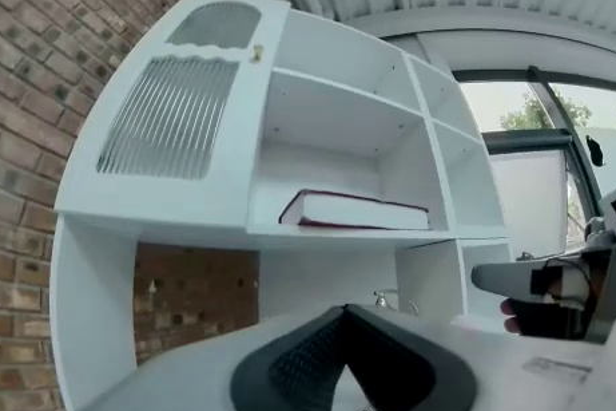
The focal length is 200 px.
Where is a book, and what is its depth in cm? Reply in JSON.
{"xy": [310, 209], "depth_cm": 27.9}
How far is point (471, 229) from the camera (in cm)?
42.6
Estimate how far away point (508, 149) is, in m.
1.09
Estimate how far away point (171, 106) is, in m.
0.24
